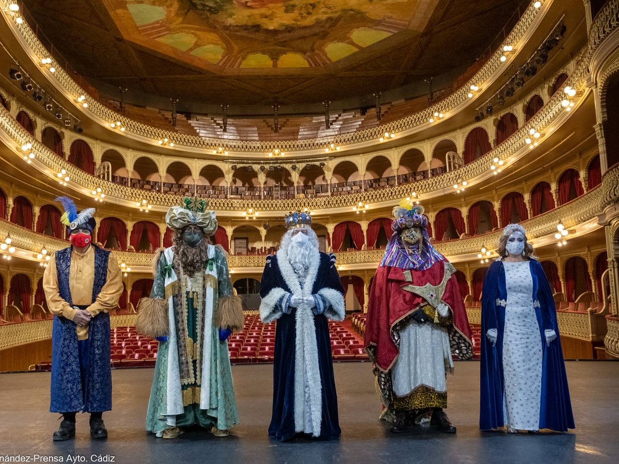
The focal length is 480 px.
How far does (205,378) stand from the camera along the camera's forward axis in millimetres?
3568

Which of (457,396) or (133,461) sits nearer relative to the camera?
(133,461)

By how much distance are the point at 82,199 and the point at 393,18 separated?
13.8m

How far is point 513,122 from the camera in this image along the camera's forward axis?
707 inches

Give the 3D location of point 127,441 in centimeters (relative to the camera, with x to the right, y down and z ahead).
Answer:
(-131, 151, 345)

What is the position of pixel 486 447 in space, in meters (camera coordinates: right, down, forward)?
(1.19, 1.44, 3.27)

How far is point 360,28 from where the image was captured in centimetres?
1900

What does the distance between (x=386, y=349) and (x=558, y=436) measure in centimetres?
134

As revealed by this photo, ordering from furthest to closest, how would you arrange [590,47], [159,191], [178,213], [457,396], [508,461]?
[159,191] → [590,47] → [457,396] → [178,213] → [508,461]

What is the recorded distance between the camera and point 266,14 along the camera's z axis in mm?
18157

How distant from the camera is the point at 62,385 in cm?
346

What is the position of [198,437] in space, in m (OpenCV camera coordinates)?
(-0.82, 1.52, 3.56)

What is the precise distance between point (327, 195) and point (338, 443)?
19463 mm

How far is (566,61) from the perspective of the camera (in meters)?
14.7

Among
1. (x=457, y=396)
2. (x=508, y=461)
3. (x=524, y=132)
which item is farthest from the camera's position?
(x=524, y=132)

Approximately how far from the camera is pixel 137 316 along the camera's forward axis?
3703 mm

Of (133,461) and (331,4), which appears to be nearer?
(133,461)

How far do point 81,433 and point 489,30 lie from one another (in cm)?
2071

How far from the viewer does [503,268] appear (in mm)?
3858

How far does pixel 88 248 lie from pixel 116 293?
1.43 feet

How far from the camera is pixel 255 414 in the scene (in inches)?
170

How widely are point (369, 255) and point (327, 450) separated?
18239mm

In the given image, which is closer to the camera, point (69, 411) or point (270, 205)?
point (69, 411)
